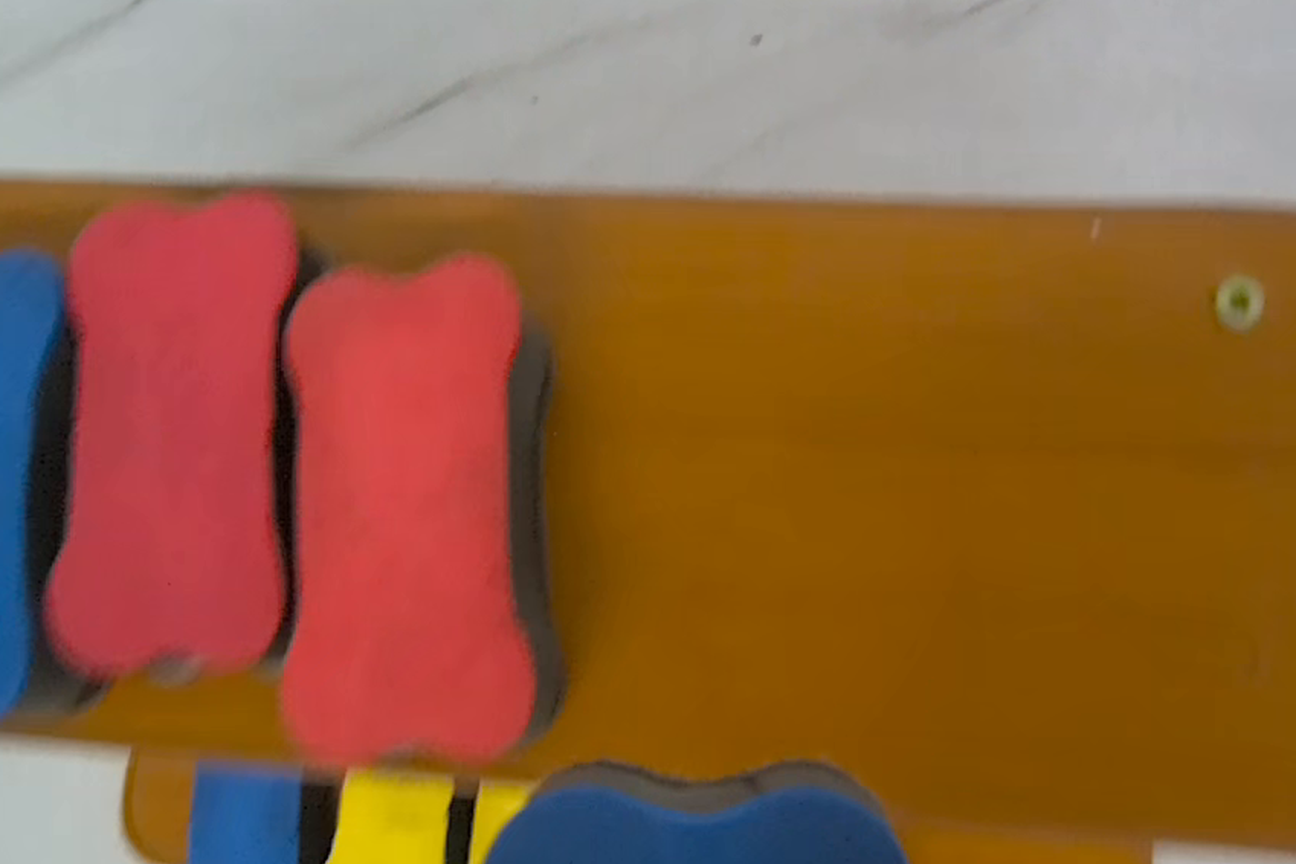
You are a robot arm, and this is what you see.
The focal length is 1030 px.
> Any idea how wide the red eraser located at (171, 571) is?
A gripper closing on the red eraser located at (171, 571) needs an opening of about 3.2 centimetres.
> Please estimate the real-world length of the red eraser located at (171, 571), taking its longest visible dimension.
The length of the red eraser located at (171, 571) is about 6.7 centimetres.
